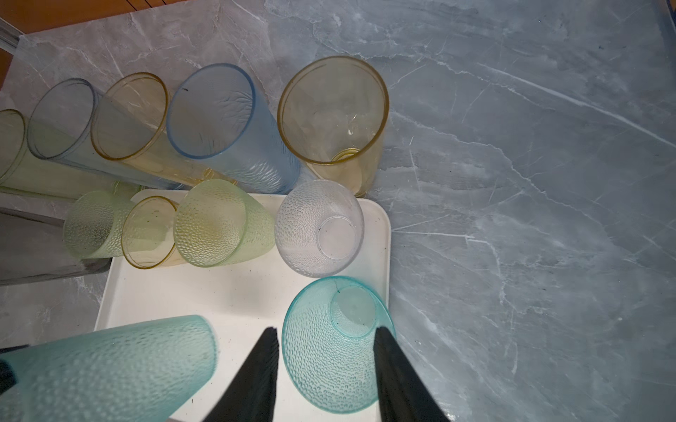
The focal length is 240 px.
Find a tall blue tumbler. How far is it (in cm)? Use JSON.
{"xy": [214, 97], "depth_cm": 22.8}
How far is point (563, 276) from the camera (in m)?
0.239
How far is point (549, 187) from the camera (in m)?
0.258
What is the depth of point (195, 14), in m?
0.434
